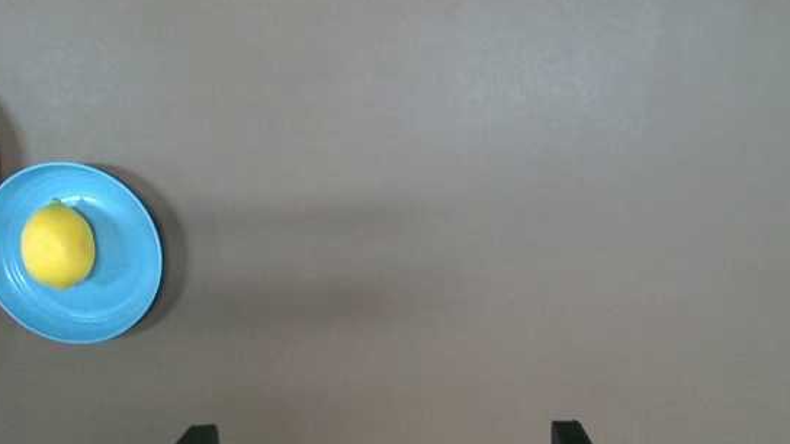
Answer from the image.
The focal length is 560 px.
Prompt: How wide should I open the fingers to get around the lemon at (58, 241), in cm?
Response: Approximately 7.6 cm.

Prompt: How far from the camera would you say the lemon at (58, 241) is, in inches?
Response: Approximately 21.8 in.

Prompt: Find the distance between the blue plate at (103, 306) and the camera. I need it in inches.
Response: Approximately 24.2 in.

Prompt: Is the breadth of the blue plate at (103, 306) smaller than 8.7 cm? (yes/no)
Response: No.

